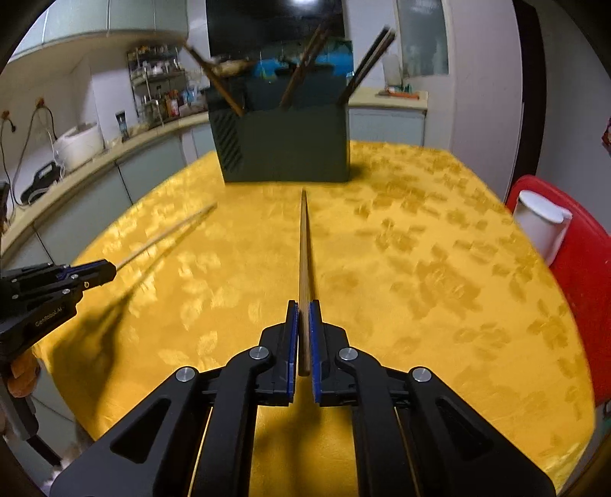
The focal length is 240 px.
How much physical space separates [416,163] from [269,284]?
379 mm

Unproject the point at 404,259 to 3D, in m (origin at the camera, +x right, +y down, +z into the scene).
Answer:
(0.092, 0.008, 0.200)

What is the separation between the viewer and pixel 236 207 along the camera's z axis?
30.6 cm

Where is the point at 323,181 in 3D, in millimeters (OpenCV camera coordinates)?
(30, -103, 338)

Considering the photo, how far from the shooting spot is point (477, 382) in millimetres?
103

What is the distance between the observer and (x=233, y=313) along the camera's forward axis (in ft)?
0.559

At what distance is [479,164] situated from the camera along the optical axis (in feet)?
2.078

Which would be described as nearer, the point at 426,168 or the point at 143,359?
the point at 143,359

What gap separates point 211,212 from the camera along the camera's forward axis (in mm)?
307

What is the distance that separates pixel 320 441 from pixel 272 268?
0.479 feet

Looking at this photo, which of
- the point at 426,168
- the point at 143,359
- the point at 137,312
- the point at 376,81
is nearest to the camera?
the point at 143,359

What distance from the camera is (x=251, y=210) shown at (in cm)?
29.6

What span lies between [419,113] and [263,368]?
3.571ft

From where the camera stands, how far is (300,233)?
223 mm

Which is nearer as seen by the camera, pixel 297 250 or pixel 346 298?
pixel 346 298

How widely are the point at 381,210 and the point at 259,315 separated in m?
0.188

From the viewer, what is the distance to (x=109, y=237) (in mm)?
296
